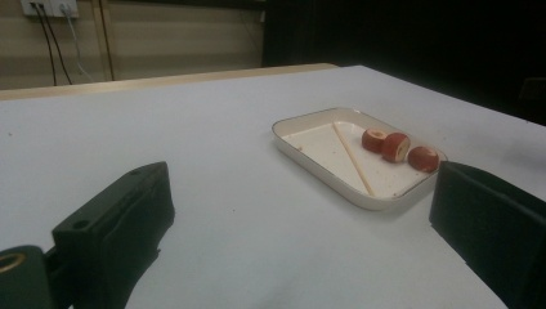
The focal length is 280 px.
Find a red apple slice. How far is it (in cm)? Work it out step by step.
Position in the image: (397, 142)
Edges: (389, 159), (402, 133)
Size in pixels = sqrt((402 - 389)^2 + (159 - 133)^2) = 29 px
Real size: about 3.1 cm
Distance from the camera = focal length * real size / size in pixels = 280 * 3.1 / 29 = 29.9 cm
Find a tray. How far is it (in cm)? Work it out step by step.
Position in the image: (308, 140)
Edges: (305, 114), (419, 198)
Size in pixels = sqrt((419 - 305)^2 + (198 - 114)^2) = 142 px
Real size: about 15.4 cm
Distance from the camera = focal length * real size / size in pixels = 280 * 15.4 / 142 = 30.4 cm
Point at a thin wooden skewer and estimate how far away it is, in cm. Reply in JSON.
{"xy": [340, 135], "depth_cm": 33.6}
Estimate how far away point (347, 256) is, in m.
0.190
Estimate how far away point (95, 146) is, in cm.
25.8
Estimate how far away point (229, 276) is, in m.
0.166
